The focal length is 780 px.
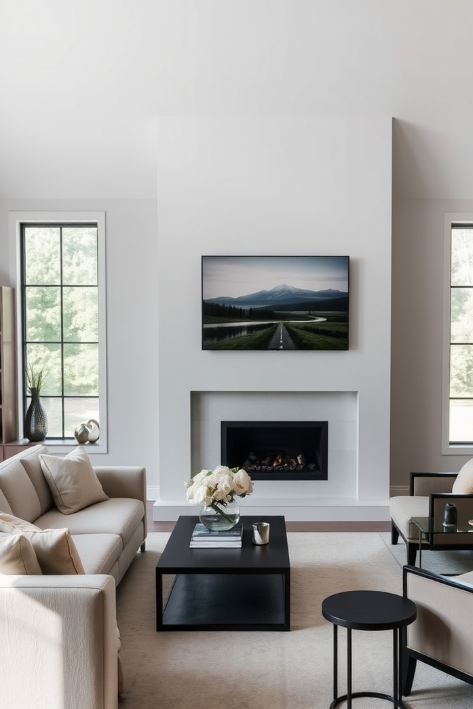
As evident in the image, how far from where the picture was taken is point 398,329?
7290 millimetres

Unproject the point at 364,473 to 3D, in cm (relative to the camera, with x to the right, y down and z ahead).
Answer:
(109, 102, 658)

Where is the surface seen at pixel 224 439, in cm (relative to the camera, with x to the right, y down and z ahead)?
(-10, 73, 671)

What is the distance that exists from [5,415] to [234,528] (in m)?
3.38

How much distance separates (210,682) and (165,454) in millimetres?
3181

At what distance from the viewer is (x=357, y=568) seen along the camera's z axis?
5.16 meters

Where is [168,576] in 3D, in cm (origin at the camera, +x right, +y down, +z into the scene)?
(-44, 145, 509)

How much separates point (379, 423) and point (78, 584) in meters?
4.01

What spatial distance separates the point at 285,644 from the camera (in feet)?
13.0

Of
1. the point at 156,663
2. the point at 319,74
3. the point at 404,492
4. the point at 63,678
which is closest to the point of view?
the point at 63,678

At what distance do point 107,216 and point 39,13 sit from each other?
6.81 feet

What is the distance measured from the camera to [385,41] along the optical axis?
575cm

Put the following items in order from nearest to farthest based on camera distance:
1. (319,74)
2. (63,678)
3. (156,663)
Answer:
(63,678), (156,663), (319,74)

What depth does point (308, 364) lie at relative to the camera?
259 inches

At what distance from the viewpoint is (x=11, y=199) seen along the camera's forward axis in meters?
7.44

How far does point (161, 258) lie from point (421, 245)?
8.12ft

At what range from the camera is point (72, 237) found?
7536 mm

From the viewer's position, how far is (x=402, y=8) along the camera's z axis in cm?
548

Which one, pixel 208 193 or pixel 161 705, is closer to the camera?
pixel 161 705

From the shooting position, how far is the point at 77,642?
2.92 meters

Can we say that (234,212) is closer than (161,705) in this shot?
No

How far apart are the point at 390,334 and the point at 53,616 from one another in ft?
14.8

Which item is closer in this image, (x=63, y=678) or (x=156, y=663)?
(x=63, y=678)
